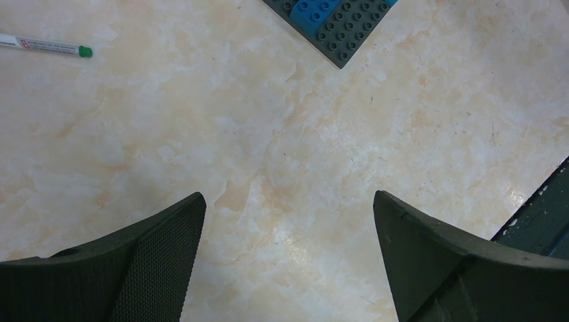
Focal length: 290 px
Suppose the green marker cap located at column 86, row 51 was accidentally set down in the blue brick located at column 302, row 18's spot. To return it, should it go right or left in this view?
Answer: left
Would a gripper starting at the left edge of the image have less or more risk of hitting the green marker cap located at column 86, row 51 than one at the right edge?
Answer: more
